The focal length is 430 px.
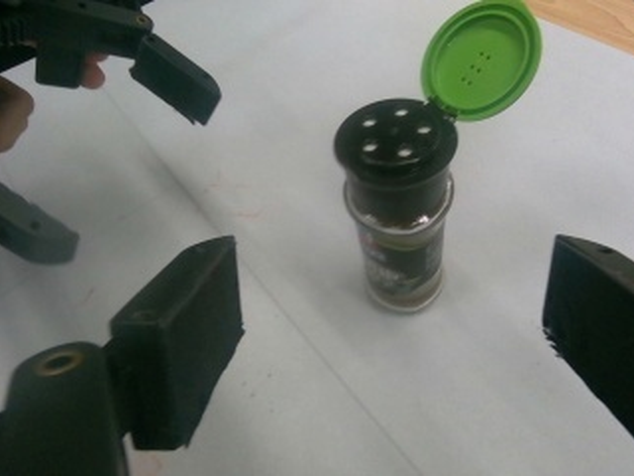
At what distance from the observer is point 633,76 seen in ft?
0.89

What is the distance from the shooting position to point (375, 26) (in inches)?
14.05

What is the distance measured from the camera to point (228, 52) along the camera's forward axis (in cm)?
37.3

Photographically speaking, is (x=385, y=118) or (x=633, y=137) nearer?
(x=385, y=118)

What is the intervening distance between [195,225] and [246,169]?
51 millimetres

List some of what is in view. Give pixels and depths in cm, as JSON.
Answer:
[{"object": "jar", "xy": [397, 217], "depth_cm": 15.0}]

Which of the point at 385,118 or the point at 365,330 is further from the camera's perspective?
the point at 365,330

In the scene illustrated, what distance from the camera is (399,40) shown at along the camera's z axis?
34.0cm

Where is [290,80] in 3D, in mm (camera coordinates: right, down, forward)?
(-20, -123, 338)

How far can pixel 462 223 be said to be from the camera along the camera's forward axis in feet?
0.78

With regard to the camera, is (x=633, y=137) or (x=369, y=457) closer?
(x=369, y=457)

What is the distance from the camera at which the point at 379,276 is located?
192mm

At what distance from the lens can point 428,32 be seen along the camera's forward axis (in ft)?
1.11

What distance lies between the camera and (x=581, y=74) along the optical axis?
28.1 centimetres

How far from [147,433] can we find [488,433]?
0.511 feet

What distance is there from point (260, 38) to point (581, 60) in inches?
10.07

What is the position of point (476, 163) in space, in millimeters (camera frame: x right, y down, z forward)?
(99, -46, 259)

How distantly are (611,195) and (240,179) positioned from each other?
224 mm
